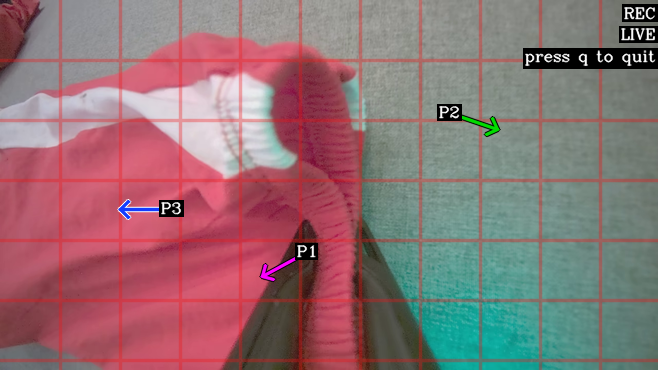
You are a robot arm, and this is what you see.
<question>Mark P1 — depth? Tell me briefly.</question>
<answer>The range from the camera to mark P1 is 9.8 centimetres.</answer>
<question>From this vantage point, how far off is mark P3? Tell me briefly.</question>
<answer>The z-distance from the camera to mark P3 is 11.2 centimetres.</answer>
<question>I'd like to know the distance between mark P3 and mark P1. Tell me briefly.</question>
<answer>A straight line from mark P3 to mark P1 would be 7.5 centimetres long.</answer>
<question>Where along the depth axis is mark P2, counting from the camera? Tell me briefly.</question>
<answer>Relative to the camera, mark P2 sits at a depth of 9.2 centimetres.</answer>
